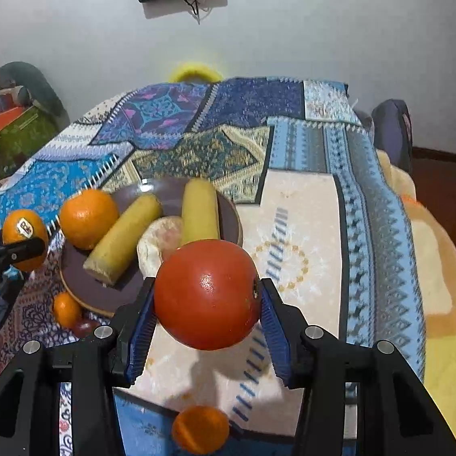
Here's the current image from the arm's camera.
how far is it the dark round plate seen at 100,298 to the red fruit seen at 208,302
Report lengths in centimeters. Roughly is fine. Roughly 15 cm
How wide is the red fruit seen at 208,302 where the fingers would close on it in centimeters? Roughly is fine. Roughly 4 cm
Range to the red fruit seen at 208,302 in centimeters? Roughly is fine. Roughly 9 cm
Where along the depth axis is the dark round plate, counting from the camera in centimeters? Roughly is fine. Roughly 20 cm
